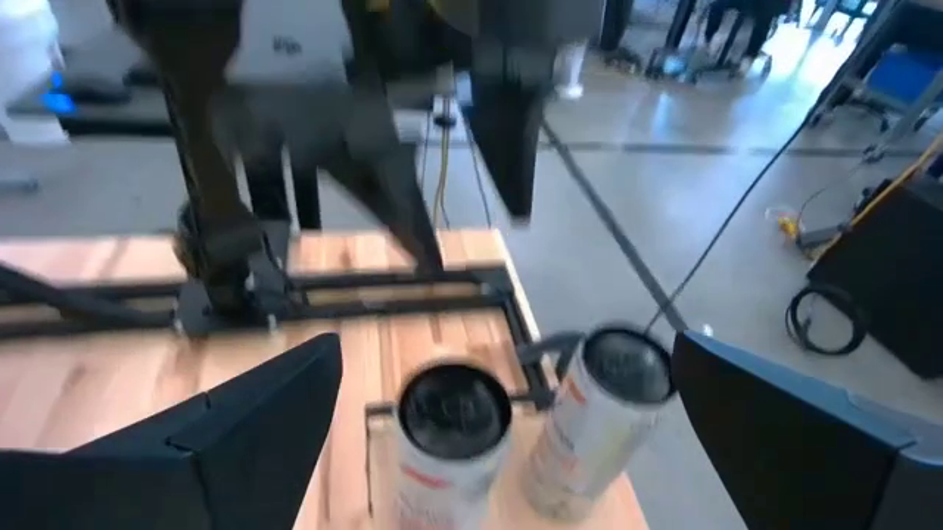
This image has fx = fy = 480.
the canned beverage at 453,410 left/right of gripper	left
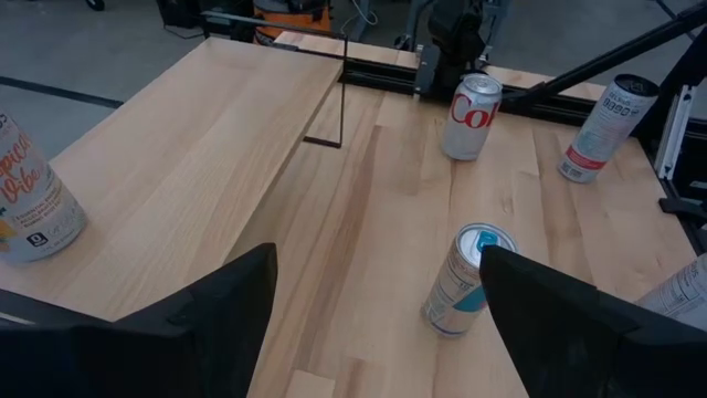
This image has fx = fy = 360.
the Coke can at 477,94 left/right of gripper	right
